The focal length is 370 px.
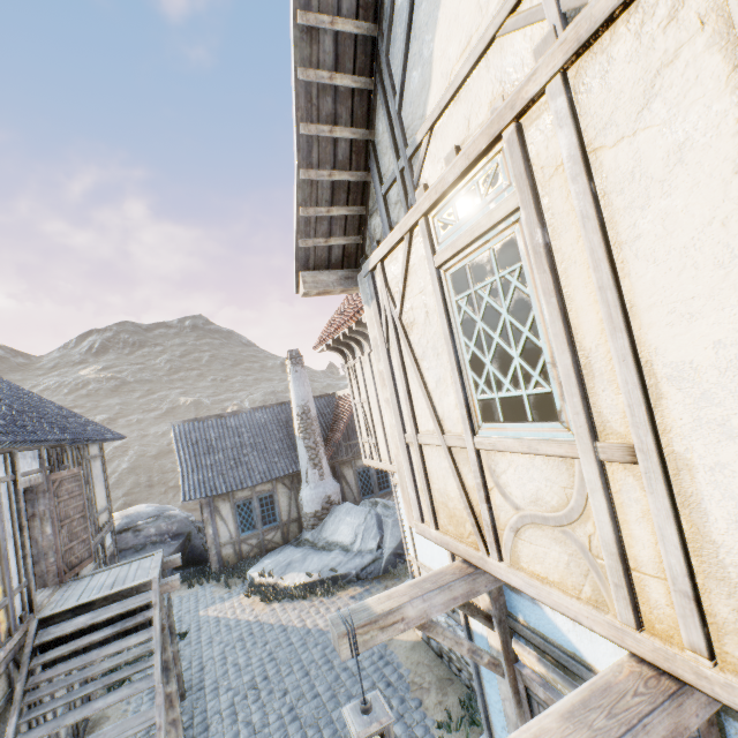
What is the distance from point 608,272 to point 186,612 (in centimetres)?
1457

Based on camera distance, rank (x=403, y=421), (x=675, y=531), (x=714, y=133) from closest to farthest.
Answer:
1. (x=714, y=133)
2. (x=675, y=531)
3. (x=403, y=421)

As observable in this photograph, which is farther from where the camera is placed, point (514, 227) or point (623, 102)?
point (514, 227)

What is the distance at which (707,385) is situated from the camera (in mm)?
1451

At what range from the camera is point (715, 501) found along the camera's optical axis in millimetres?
1485

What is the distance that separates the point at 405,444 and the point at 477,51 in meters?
3.28

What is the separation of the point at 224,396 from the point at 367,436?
74.9 m

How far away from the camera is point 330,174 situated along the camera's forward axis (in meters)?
4.02

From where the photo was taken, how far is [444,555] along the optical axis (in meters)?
7.16

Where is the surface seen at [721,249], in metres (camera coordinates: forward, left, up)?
(1.35, -1.29, 0.44)

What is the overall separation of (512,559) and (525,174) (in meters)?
2.54

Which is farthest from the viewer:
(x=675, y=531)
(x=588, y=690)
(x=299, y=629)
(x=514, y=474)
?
(x=299, y=629)

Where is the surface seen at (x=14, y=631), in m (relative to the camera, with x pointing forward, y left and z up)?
(5.55, 5.34, -3.95)

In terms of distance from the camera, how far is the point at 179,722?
21.8 ft

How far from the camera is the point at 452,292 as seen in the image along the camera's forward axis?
2834 mm

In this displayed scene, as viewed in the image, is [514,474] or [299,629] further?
[299,629]

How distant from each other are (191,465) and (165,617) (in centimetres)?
866

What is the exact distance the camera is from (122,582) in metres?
6.89

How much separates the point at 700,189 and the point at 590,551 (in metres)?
1.82

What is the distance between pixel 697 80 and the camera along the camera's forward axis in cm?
134

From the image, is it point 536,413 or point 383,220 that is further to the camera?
point 383,220

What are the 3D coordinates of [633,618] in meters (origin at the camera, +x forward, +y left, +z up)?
(1.84, -1.32, -1.25)

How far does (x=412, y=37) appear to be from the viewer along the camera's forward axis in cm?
314
